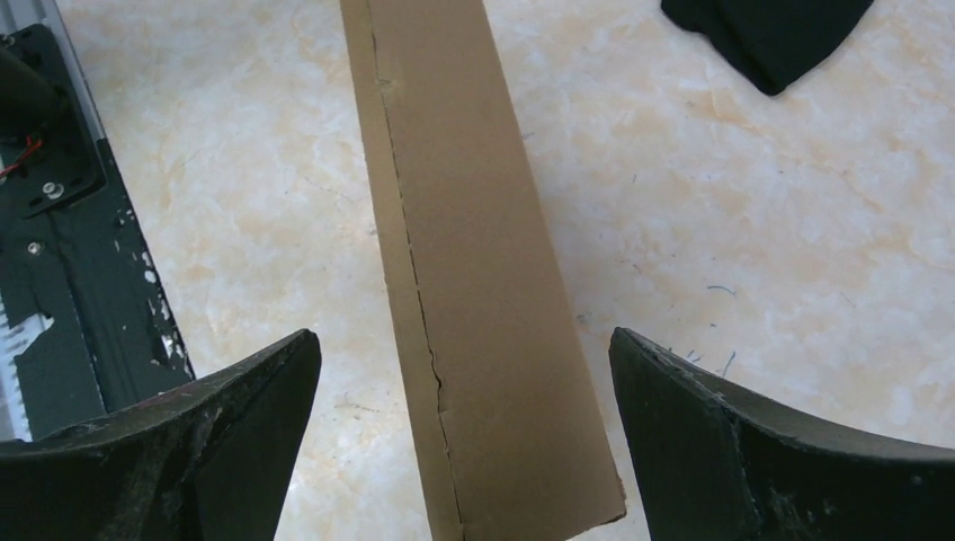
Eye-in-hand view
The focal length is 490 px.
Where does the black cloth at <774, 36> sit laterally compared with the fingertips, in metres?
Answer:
Right: 0.245 metres.
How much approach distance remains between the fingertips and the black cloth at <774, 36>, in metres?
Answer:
Approx. 0.317 metres.
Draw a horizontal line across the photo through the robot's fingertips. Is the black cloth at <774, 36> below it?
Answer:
No.
